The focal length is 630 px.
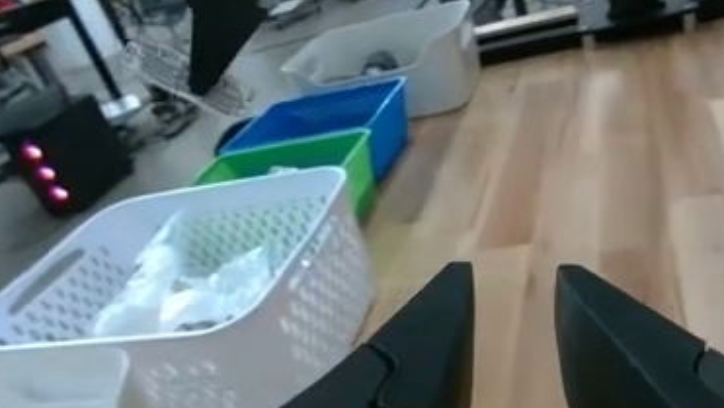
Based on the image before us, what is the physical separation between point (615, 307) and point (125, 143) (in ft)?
13.774

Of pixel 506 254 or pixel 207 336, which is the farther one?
pixel 506 254

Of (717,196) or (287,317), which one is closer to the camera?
(287,317)

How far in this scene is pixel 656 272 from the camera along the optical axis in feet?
1.061

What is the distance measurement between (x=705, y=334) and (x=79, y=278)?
372 mm

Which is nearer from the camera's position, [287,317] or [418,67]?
[287,317]

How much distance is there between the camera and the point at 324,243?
34.2cm

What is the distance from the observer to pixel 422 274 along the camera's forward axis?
1.340 feet

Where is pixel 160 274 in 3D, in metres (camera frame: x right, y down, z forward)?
(-0.114, 0.041, 0.389)

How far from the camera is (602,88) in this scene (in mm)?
550

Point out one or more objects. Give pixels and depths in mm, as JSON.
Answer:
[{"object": "white perforated basket", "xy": [201, 295], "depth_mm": 363}]

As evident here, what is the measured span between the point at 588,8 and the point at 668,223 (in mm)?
420

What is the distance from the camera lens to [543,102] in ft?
1.874

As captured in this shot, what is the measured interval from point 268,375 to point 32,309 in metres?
0.183

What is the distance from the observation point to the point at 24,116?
3.692m

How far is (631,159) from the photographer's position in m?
0.430

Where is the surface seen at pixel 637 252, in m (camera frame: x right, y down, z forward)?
(0.158, 0.028, 0.344)

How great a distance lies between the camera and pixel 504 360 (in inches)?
12.40
